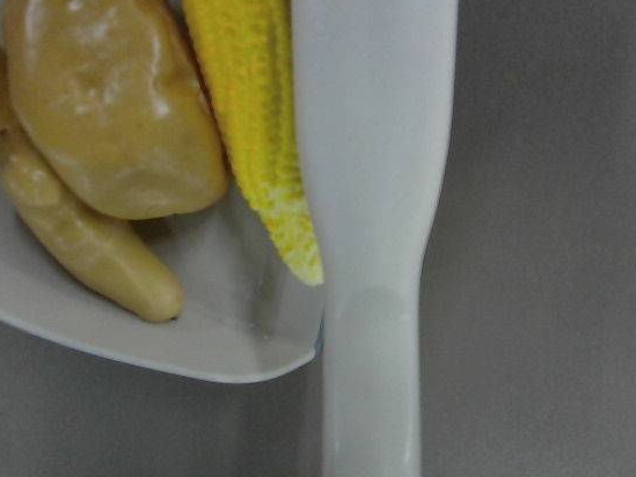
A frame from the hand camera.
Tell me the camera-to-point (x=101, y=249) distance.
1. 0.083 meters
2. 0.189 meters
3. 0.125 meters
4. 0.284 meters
2.
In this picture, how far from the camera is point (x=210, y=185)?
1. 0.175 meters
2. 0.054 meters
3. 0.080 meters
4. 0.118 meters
1.
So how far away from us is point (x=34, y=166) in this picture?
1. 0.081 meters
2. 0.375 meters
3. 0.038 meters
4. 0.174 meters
4.
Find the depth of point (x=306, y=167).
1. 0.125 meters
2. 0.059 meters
1.
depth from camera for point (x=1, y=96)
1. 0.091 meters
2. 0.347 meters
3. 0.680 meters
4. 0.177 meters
4.
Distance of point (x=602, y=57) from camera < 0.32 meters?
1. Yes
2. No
1.
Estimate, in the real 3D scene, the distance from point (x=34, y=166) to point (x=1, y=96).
0.027 meters
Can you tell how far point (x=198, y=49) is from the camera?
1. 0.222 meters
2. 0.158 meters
2.
